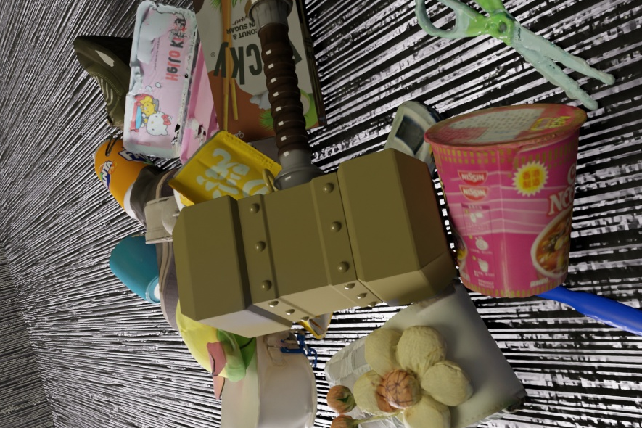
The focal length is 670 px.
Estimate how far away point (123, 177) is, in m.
0.991
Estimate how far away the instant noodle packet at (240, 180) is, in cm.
68.4
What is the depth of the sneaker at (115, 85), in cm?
92.5
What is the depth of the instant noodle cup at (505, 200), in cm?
44.0
